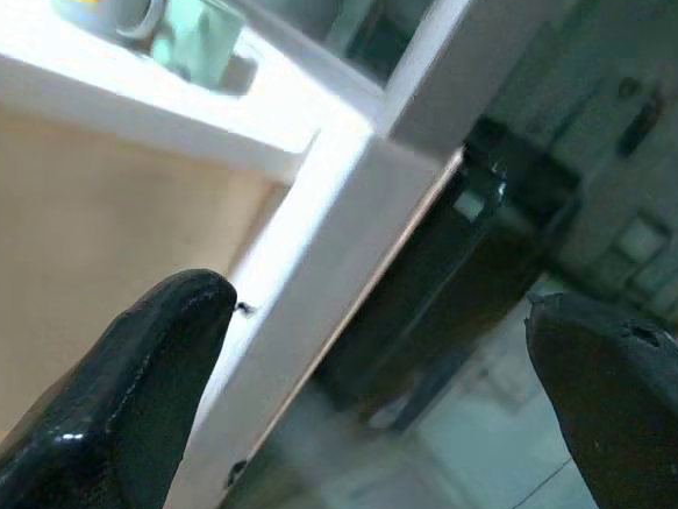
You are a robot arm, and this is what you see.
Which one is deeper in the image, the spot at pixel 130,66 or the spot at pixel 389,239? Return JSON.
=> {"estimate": "spot at pixel 389,239"}
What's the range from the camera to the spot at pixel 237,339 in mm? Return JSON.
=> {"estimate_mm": 518}
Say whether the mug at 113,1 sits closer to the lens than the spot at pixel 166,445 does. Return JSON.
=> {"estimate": false}
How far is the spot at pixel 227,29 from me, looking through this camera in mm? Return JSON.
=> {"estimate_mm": 447}
